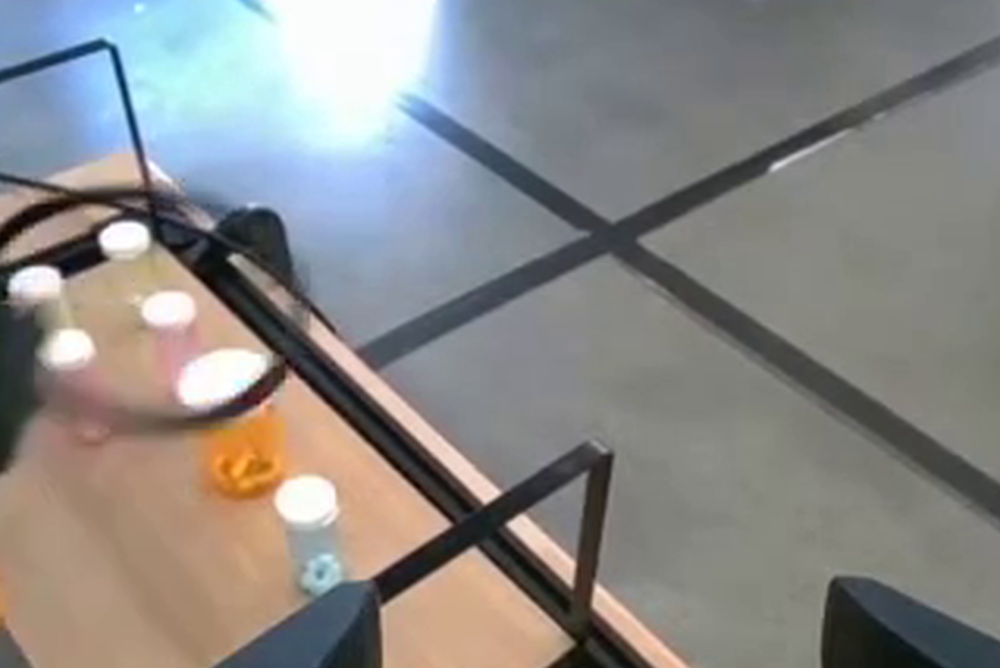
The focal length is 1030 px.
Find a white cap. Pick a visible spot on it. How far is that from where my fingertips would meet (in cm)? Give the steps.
Where the fingertips would meet: pixel (632, 645), depth ≈ 10.9 cm
White cap: pixel (227, 371), depth ≈ 57.5 cm
Forward = object depth - fingertip depth = 57.5 - 10.9 = 46.6 cm
Right of the fingertips ≈ -18.2 cm
Down from the fingertips ≈ -7.4 cm
Straight-line distance = √(forward² + right² + down²) = √(46.6² + (-18.2)² + (-7.4)²) = 50.6 cm
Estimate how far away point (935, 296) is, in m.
2.07
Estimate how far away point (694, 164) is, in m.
2.38
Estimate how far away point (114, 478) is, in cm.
52.9
